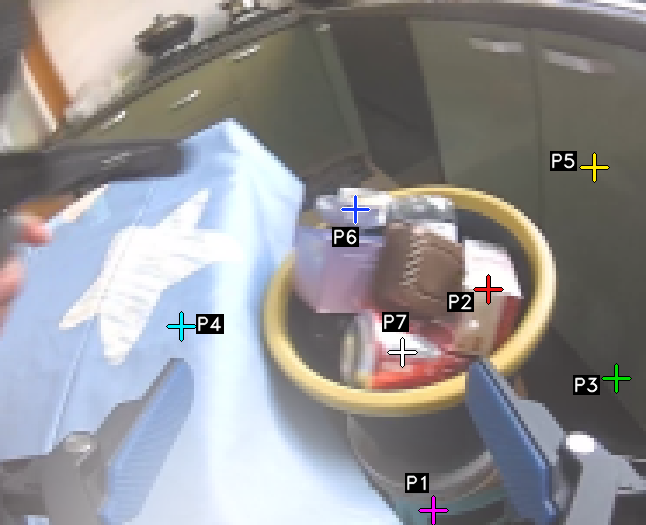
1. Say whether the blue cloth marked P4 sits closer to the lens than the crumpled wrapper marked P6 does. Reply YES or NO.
YES
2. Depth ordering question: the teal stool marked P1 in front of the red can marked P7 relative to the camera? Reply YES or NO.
NO
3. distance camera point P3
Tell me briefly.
About 23.8 in from the camera.
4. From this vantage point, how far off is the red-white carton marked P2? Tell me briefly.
9.1 in from the camera.
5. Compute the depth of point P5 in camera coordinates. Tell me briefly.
18.8 in, roughly.
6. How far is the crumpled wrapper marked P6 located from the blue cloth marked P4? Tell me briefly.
The distance is about 6.5 in.
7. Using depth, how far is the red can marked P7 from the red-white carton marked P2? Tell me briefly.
2.7 in or so.
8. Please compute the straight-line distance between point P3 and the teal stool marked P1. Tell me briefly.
They're about 18.5 in apart.
